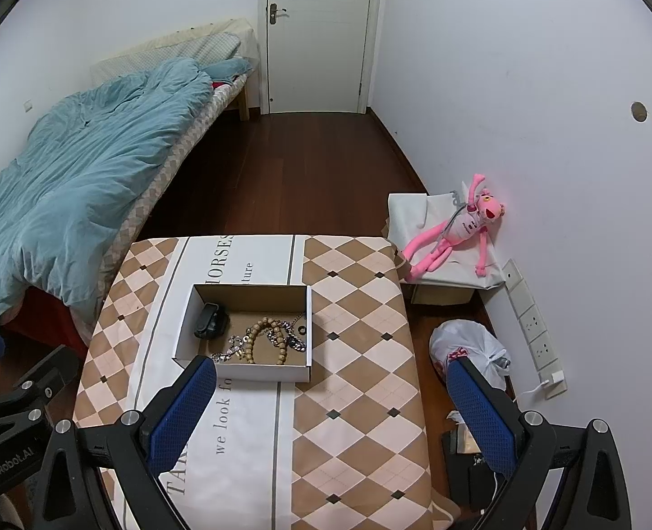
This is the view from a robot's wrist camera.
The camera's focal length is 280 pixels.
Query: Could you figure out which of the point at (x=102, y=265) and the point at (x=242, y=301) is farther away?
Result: the point at (x=102, y=265)
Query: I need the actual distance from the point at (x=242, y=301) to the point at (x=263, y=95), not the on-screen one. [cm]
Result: roughly 225 centimetres
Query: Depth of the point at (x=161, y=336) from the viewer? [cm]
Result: roughly 39 centimetres
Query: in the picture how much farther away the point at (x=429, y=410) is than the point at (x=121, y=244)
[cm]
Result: roughly 16 centimetres
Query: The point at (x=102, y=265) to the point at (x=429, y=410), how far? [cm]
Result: roughly 96 centimetres
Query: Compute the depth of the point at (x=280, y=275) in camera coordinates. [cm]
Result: roughly 48 centimetres
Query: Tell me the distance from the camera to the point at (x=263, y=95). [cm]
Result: roughly 203 centimetres
